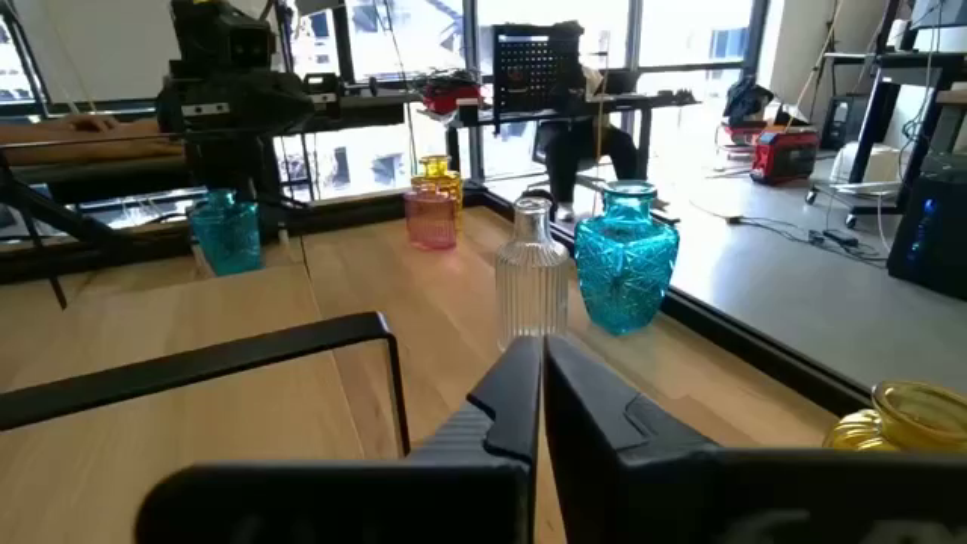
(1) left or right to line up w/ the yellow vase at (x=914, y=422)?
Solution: Right
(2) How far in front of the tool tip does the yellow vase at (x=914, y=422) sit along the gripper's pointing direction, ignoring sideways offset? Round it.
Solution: 6 cm
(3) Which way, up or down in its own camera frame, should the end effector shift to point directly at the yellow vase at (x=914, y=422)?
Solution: Down
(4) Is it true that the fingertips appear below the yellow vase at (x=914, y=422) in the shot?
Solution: No
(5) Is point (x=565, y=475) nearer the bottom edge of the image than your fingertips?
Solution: Yes
